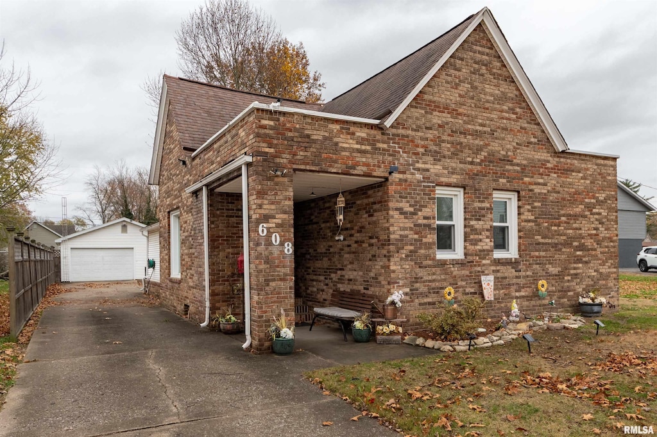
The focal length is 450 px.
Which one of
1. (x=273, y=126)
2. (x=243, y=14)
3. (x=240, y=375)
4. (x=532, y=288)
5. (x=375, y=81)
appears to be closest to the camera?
(x=240, y=375)

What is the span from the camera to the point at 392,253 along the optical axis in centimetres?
884

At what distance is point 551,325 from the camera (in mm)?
9625

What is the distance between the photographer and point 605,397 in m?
5.30

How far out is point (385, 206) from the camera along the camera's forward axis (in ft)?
29.4

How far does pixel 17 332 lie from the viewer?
9547 millimetres

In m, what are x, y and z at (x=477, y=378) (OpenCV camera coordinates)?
(2.02, 2.16, 6.14)

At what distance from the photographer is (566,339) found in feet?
28.5

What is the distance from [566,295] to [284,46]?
23.0 metres

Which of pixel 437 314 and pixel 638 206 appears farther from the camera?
pixel 638 206

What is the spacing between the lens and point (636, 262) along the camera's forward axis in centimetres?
3453

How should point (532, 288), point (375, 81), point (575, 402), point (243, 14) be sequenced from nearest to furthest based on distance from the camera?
point (575, 402) < point (532, 288) < point (375, 81) < point (243, 14)

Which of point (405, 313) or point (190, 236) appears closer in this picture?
point (405, 313)

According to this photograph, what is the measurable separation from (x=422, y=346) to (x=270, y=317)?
2.77 meters

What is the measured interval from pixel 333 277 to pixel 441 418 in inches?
238

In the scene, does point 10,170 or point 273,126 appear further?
point 10,170

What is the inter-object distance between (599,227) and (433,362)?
748cm

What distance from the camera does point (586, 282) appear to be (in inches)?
452

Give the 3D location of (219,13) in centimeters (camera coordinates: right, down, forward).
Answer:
(-622, -1172, 2602)

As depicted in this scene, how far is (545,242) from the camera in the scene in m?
10.8

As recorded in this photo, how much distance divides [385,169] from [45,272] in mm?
16907

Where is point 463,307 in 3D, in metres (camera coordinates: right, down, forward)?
(2.76, 1.83, 9.28)

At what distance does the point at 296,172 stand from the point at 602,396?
5609 millimetres
